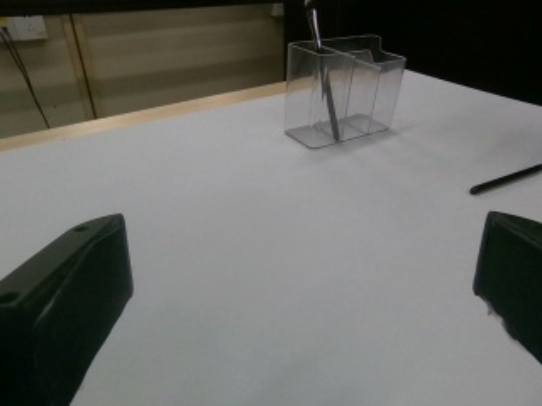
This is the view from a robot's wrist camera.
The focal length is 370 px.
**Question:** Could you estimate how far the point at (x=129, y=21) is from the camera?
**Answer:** around 133.0 cm

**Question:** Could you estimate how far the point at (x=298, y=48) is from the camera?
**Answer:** around 37.3 cm

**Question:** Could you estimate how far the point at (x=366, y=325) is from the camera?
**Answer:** around 21.5 cm

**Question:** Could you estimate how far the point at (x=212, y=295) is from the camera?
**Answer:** around 23.0 cm

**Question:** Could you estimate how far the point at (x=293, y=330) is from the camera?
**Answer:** around 21.1 cm

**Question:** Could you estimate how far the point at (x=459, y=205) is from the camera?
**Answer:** around 32.4 cm

